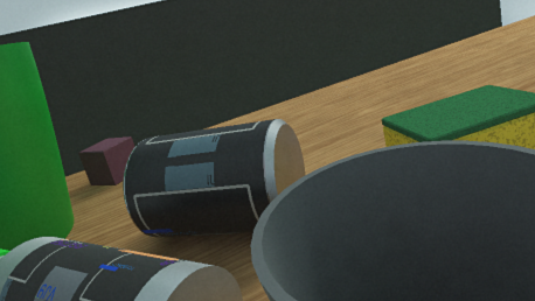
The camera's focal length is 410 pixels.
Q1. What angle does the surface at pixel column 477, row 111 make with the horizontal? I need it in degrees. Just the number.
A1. 0

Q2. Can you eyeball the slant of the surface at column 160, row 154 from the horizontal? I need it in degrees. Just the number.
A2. 31

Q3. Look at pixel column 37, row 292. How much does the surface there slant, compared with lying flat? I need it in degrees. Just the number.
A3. 38

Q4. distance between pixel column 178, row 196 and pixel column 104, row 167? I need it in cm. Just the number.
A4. 21.8

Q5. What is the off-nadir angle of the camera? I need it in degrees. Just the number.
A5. 71

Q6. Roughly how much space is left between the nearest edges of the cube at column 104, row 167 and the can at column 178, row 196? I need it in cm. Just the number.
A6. 13.5

